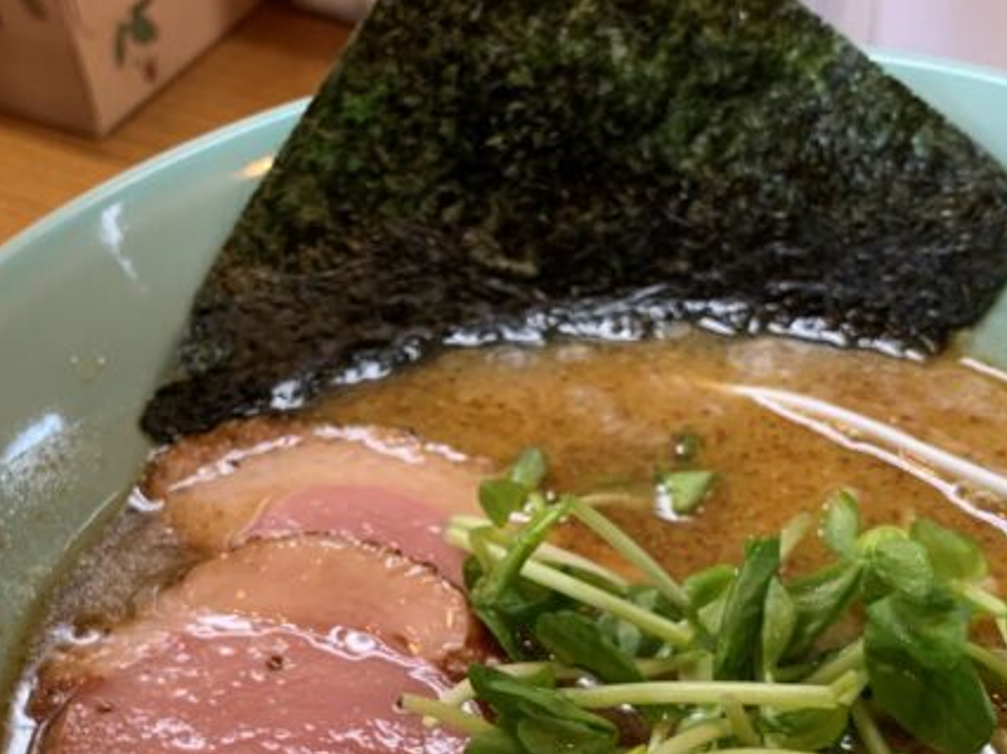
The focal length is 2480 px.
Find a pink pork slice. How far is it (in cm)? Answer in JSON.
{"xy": [242, 745], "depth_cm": 29.6}
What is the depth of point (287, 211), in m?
0.328
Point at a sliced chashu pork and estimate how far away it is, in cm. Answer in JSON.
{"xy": [273, 653], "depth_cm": 30.6}
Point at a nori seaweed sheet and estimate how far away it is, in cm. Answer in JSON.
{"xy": [592, 159], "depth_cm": 34.1}
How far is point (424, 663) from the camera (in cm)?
30.2
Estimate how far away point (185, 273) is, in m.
0.324
